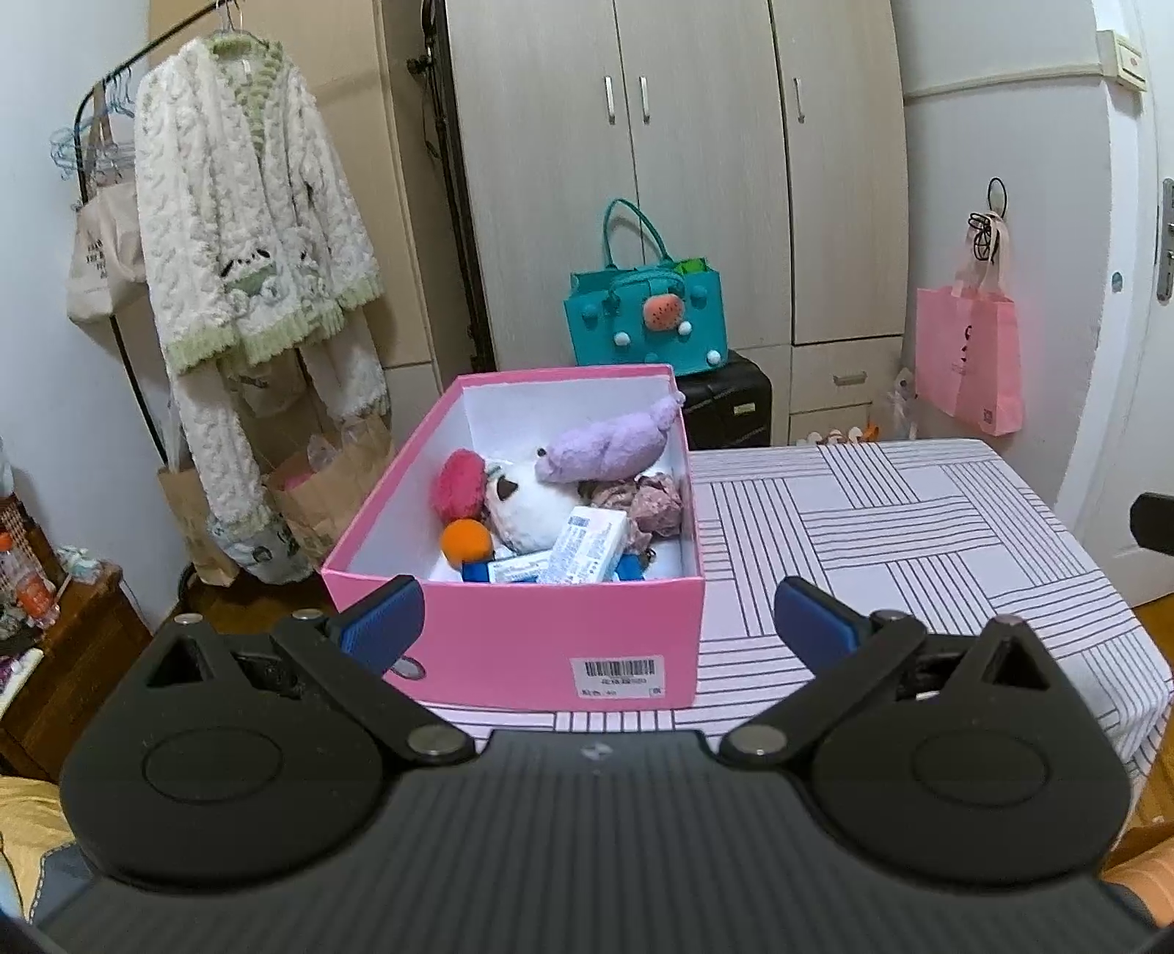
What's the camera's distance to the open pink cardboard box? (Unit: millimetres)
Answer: 274
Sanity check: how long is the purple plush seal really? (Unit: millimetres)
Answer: 106
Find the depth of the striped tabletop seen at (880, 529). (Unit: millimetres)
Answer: 422
